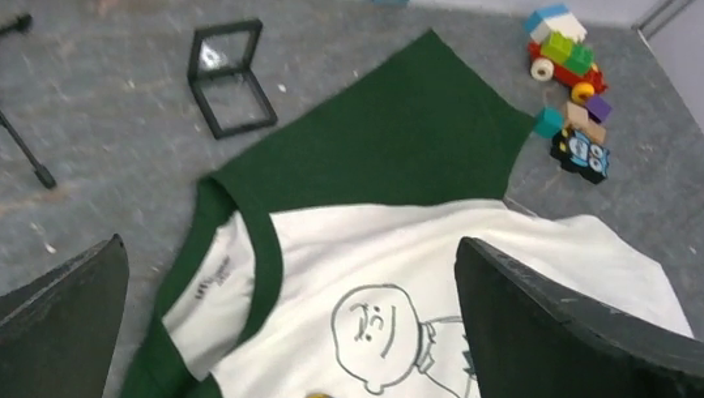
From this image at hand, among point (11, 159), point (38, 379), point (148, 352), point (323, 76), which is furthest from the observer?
point (323, 76)

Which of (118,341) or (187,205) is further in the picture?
(187,205)

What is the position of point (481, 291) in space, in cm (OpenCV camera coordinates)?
(2.9, 2.1, 13.1)

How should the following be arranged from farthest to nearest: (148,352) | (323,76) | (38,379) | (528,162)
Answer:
(528,162) > (323,76) > (148,352) > (38,379)

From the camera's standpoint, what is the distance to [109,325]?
12.7 cm

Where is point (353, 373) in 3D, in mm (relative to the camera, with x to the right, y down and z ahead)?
(0, 147, 479)

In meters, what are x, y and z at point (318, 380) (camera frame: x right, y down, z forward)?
(-0.029, 0.149, 0.466)

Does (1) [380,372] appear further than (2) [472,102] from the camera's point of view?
No

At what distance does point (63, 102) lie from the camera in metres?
0.50

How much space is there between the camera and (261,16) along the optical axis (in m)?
0.65

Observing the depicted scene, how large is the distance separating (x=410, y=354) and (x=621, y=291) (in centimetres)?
26.1

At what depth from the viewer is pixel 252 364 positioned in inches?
17.89

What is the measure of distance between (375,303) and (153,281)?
0.20 metres

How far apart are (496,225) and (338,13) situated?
0.32 meters

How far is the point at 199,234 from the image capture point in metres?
0.49

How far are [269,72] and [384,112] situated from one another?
0.14 metres

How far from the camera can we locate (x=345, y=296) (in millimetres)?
513

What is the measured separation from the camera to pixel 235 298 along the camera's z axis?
1.559 ft

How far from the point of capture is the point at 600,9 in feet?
2.98

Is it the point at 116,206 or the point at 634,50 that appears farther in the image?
the point at 634,50

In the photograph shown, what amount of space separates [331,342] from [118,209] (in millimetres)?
216

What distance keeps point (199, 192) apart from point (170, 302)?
0.344 feet

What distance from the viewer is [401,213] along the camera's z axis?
0.58 meters
